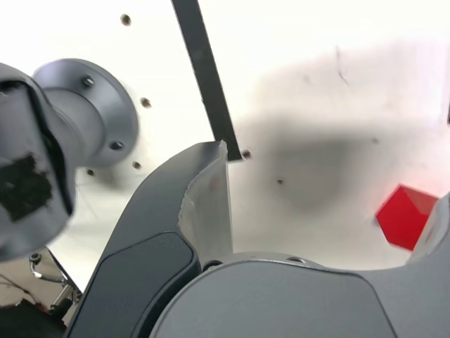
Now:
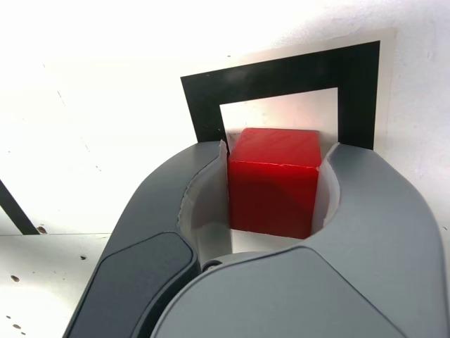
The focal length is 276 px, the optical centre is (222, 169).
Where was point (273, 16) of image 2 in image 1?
out of view
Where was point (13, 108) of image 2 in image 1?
[275, 19]
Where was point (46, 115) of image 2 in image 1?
[307, 23]
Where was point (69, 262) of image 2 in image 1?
[260, 189]
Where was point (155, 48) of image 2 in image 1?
out of view
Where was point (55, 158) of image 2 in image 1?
[297, 69]
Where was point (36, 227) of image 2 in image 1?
[242, 152]
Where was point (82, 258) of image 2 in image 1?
[278, 182]
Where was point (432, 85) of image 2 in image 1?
out of view
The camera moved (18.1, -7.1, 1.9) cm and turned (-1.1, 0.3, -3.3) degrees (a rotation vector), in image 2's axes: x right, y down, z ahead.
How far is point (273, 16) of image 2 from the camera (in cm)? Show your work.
In image 1: out of view, so can't triangulate
Estimated depth ≈ 12.6 cm
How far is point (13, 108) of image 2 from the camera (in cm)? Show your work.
In image 1: (275, 19)
Lens distortion: small
With the camera's turn undone = (275, 19) rotated by (1.1, -0.3, 3.3) degrees = (283, 16)
Parallax in x = 283 − 13 = 270 px
Pixels from centre = 283 − 222 = 61 px
Depth = (focal length × move right − pixels from centre × move ahead) ÷ parallax = (276 × 18.1 − 61 × 1.9) ÷ 270 = (4995.6 − 115.9) ÷ 270 = 4879.7 ÷ 270 = 18.1 cm
